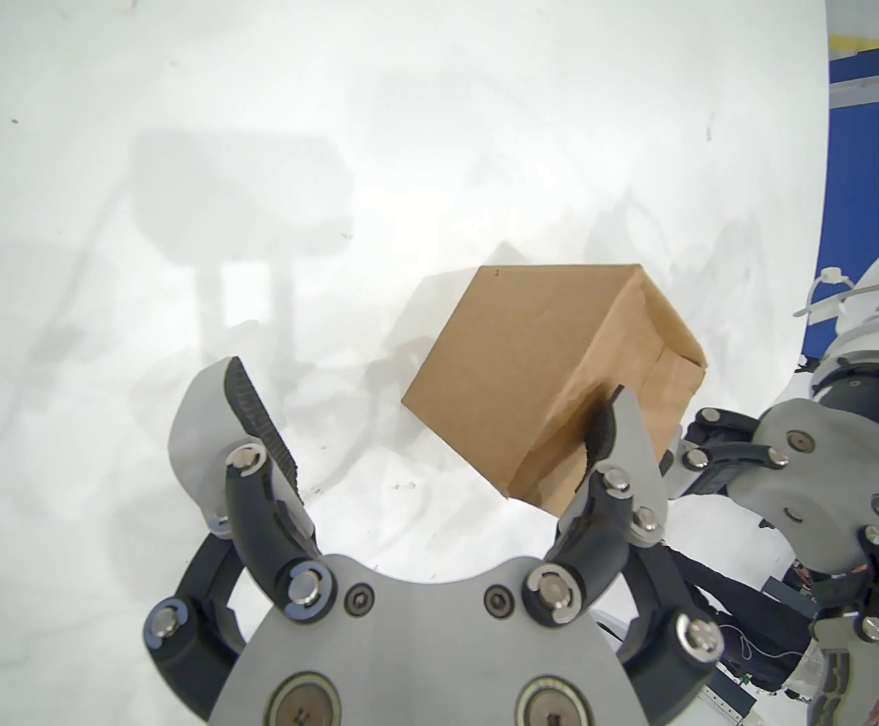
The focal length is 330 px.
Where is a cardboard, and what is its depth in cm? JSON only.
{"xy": [535, 346], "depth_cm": 12.1}
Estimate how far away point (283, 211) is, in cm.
12.1
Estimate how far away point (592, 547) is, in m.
0.07
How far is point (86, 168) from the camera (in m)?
0.09
